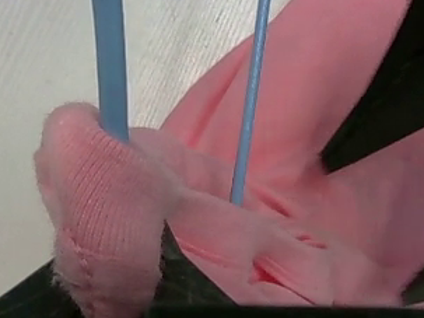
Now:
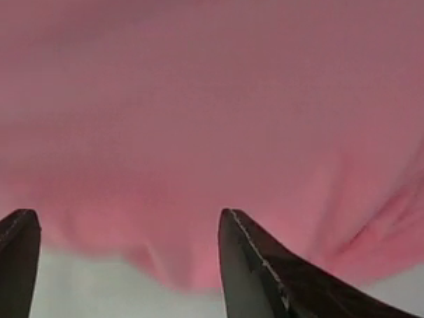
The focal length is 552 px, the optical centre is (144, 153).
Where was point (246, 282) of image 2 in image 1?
on the gripper
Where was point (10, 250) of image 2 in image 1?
on the gripper
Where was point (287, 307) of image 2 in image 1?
on the gripper
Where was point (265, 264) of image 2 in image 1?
on the gripper
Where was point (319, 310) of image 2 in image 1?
on the gripper
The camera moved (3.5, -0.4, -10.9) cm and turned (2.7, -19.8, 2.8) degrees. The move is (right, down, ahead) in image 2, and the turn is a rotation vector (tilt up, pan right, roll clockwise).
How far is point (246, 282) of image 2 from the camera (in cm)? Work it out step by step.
Same point in image 1: it moves with the camera, so can't triangulate
Depth by eye ≈ 10.7 cm
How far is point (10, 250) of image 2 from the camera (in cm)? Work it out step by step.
Same point in image 1: it moves with the camera, so can't triangulate
Depth by eye ≈ 12.4 cm
